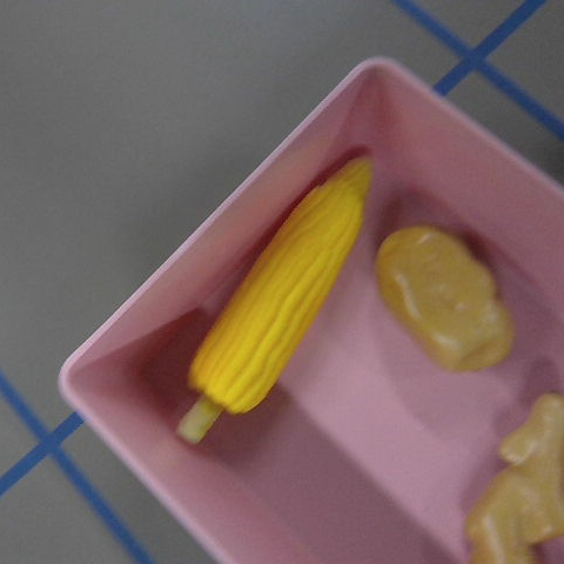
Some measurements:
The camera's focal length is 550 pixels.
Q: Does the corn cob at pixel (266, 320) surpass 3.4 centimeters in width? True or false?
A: true
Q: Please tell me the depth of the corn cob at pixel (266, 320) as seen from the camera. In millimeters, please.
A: 319 millimeters
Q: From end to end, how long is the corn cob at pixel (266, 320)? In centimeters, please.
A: 21 centimeters
